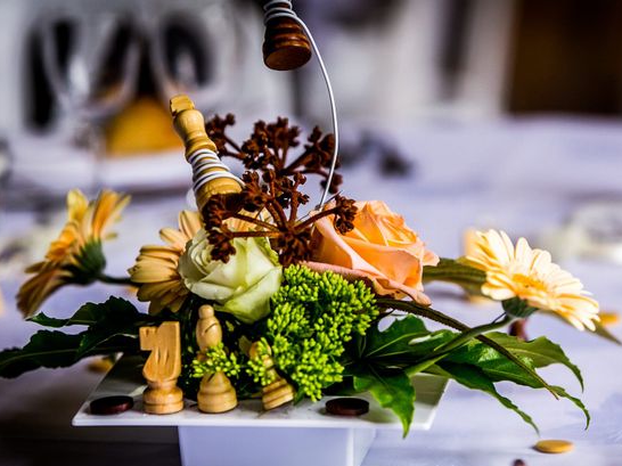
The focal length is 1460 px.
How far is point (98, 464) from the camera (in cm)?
84.3
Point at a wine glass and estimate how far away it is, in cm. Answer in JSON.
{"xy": [90, 68], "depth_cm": 151.3}
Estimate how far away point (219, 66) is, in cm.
152.5
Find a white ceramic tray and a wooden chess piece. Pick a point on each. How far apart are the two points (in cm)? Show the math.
White ceramic tray: pixel (264, 433), depth ≈ 79.6 cm
Wooden chess piece: pixel (201, 153), depth ≈ 79.8 cm
Offset across the image ≈ 15.6 cm
Depth offset = 79.8 - 79.6 = 0.2 cm
Distance = √(offset across the image² + depth offset²) = √(15.6² + 0.2²) = 15.6 cm
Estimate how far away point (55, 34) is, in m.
1.500
